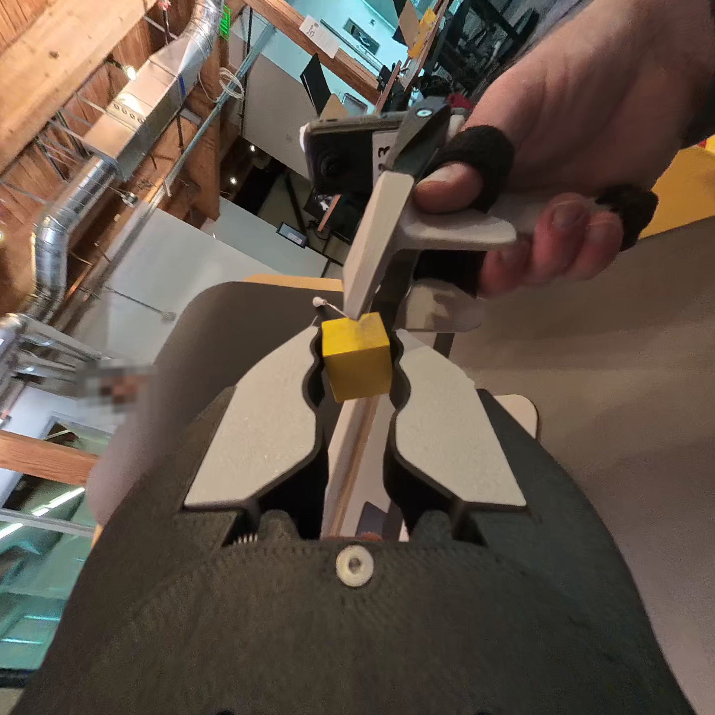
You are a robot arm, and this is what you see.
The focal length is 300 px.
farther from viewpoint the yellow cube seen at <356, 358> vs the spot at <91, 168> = spot at <91, 168>
